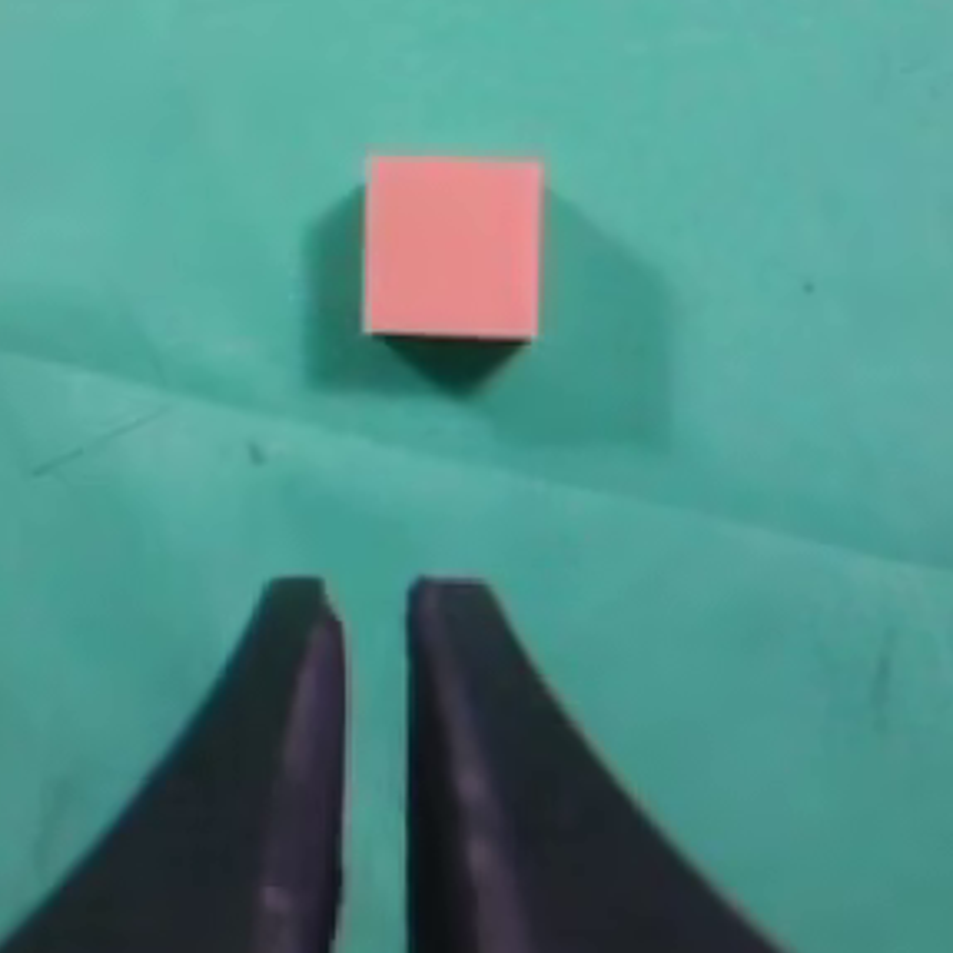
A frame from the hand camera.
> width of the cube? Round it.
4 cm.
